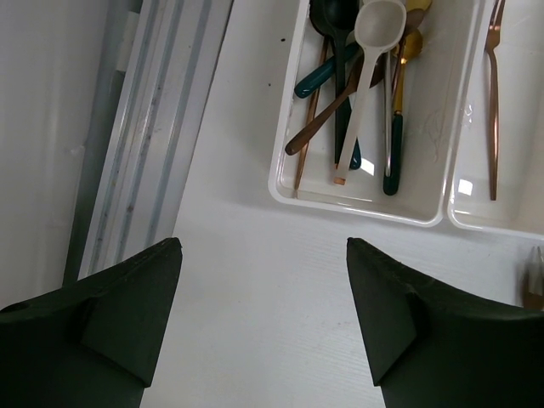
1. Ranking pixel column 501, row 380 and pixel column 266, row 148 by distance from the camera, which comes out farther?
Pixel column 266, row 148 is more distant.
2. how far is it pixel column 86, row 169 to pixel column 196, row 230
It's about 18 centimetres.
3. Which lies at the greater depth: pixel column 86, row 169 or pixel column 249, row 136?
Pixel column 86, row 169 sits farther back.
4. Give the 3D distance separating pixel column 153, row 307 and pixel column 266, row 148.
26 centimetres or so.
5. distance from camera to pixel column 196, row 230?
Approximately 36 centimetres.
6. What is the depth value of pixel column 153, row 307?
Looks like 12 centimetres.
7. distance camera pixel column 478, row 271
Its depth is about 36 centimetres.
